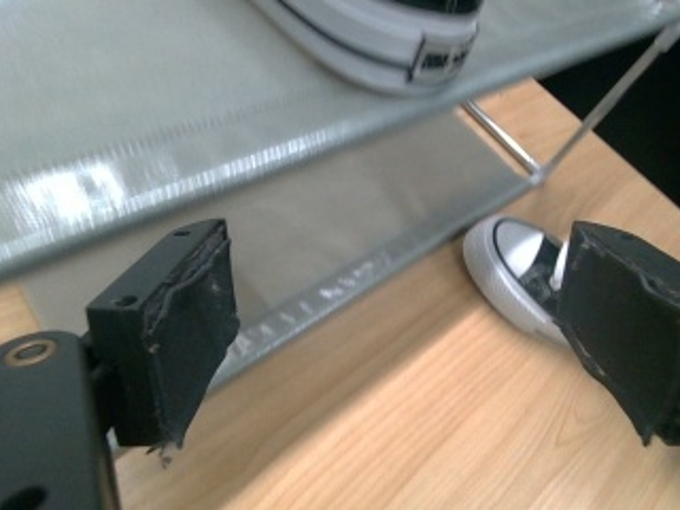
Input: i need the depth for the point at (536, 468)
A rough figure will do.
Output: Approx. 31 cm.
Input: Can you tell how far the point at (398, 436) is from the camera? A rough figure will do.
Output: Approx. 30 cm.
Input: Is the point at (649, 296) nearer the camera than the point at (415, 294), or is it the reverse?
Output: The point at (649, 296).
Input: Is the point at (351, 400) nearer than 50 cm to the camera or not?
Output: Yep.
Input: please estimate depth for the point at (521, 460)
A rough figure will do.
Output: Approx. 31 cm.
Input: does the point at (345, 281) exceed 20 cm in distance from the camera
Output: Yep.
